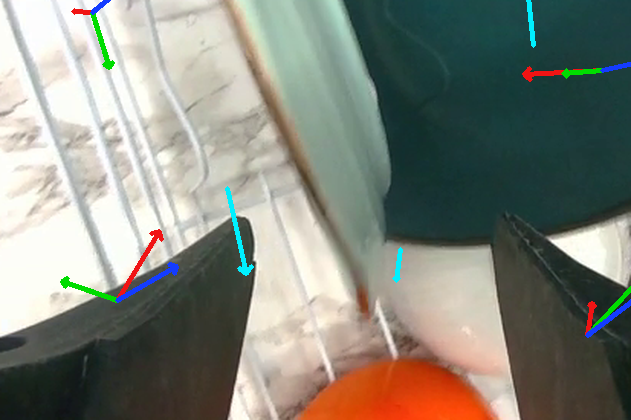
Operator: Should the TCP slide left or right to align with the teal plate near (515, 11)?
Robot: Right, no doubt.
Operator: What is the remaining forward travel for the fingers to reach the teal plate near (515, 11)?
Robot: 4.7cm more.
